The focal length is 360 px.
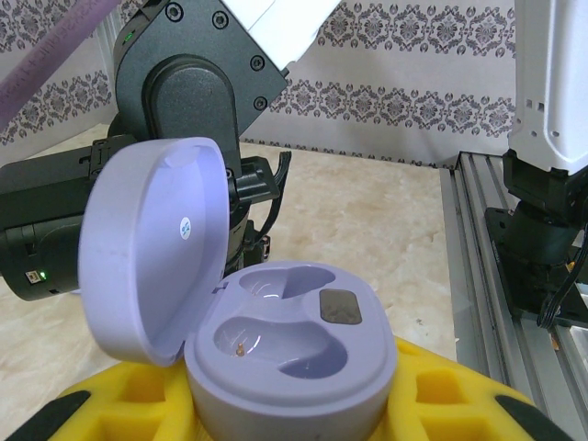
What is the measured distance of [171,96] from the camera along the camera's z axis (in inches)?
5.41

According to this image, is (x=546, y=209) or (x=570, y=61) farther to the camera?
(x=546, y=209)

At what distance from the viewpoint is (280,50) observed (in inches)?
6.24

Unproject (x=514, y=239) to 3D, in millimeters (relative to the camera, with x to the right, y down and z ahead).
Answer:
(256, 18, 404)

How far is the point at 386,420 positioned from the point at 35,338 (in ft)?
1.199

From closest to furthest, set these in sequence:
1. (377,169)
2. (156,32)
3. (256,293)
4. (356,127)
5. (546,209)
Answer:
1. (256,293)
2. (156,32)
3. (546,209)
4. (377,169)
5. (356,127)

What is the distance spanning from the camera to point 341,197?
0.537 meters

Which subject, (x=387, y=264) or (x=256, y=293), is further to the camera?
(x=387, y=264)

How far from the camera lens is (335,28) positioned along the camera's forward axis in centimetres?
63.2

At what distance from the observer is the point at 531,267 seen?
0.396 metres

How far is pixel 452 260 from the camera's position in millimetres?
428

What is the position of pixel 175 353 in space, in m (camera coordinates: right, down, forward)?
(-0.021, 0.024, 0.066)

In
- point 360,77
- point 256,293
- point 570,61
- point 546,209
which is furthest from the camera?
point 360,77

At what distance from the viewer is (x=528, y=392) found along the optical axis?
0.283 meters

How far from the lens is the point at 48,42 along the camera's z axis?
0.319 ft

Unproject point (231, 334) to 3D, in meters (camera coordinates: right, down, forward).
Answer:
(-0.011, 0.022, 0.072)

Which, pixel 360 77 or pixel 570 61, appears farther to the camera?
pixel 360 77

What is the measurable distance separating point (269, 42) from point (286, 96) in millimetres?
596

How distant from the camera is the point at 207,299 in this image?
0.271 feet

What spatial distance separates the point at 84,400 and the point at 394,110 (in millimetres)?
701

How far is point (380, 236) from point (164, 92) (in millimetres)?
364

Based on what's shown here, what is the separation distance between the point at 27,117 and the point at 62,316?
0.464m

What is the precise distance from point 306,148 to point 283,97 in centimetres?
11.3
